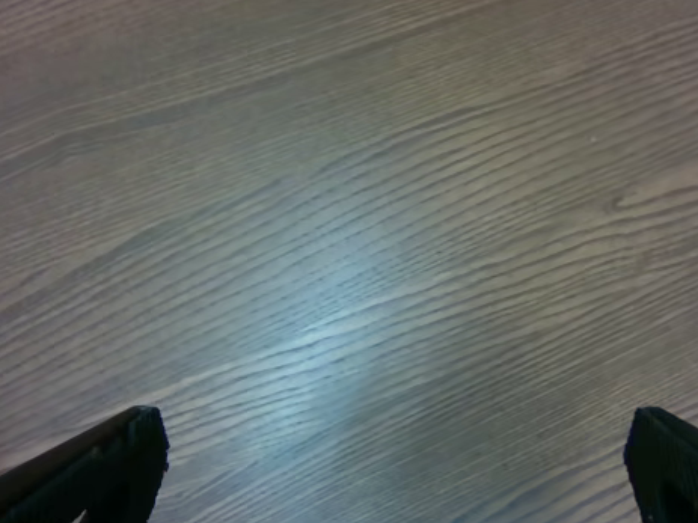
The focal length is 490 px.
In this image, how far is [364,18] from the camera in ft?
1.381

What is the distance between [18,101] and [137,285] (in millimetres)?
189

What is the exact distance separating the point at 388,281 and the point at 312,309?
0.201ft

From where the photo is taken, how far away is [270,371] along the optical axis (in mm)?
367

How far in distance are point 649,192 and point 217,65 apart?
1.223 ft

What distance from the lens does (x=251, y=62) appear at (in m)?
0.417

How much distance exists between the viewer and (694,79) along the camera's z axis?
0.397 metres

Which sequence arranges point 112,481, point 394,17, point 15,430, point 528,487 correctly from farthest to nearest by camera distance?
point 394,17
point 15,430
point 528,487
point 112,481

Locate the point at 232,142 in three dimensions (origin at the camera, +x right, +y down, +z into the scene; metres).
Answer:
(-0.093, -0.097, 0.404)

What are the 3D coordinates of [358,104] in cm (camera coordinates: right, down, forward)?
(0.8, -13.0, 40.5)

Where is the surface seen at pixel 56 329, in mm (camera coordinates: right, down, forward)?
(-217, 51, 381)

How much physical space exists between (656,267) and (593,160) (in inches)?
3.92

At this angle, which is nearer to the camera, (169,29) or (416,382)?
(416,382)

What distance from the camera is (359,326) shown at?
0.370m

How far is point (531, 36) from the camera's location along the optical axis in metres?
0.411

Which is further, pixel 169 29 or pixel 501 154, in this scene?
pixel 169 29

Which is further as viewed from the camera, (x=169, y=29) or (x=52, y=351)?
(x=169, y=29)

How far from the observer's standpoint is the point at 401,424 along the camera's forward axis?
1.163 feet

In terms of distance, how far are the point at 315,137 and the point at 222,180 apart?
0.082 m

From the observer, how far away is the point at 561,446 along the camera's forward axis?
13.58 inches

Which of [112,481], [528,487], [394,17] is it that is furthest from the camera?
[394,17]

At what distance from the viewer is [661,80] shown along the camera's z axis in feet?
1.305

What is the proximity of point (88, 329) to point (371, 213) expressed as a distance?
0.754 feet
